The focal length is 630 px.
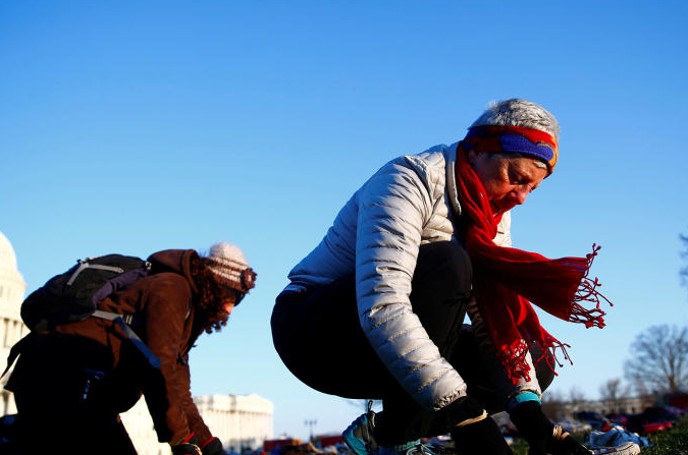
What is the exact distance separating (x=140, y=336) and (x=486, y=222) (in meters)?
2.96

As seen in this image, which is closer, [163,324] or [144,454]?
[163,324]

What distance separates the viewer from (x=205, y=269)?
17.0 ft

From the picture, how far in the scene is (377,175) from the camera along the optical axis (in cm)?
279

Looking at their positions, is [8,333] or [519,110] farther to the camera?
[8,333]

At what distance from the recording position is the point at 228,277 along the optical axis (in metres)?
5.23

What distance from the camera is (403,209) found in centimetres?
258

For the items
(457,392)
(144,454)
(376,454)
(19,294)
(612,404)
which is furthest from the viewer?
(19,294)

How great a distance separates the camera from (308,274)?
315cm

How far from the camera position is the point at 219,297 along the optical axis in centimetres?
523

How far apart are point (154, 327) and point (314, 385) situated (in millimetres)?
1979

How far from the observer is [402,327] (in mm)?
2355

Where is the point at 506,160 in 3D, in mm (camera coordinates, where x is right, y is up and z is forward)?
(744, 309, 2857)

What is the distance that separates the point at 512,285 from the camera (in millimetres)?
2909

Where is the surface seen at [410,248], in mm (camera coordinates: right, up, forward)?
(270, -87, 2540)

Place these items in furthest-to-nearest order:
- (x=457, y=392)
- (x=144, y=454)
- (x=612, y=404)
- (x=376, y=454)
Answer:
(x=144, y=454)
(x=612, y=404)
(x=376, y=454)
(x=457, y=392)

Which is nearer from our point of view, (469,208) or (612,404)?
(469,208)

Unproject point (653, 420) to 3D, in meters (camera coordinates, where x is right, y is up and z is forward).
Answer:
(4.28, -2.68, 8.58)

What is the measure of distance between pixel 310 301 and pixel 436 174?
0.82 meters

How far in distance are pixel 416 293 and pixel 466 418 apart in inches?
20.9

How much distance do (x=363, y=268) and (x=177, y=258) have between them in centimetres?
303

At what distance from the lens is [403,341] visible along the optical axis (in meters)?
2.34

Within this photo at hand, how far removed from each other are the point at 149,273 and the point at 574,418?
1324 centimetres
